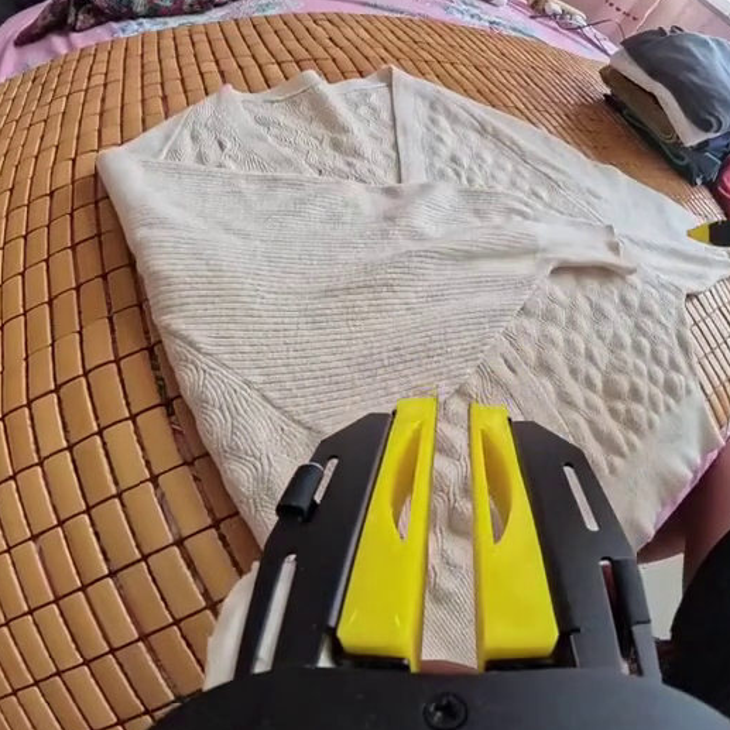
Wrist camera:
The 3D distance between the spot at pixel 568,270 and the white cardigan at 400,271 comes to 15.3 cm.
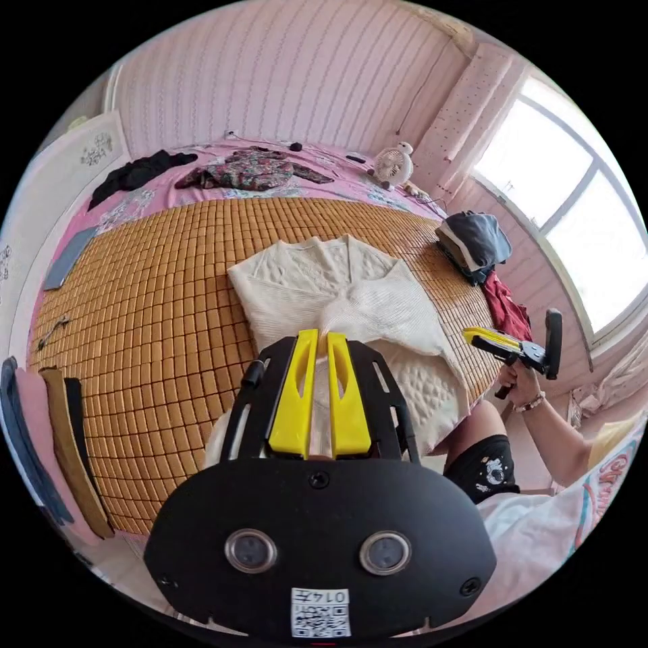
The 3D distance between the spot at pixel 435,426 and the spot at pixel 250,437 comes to 36.9 cm.
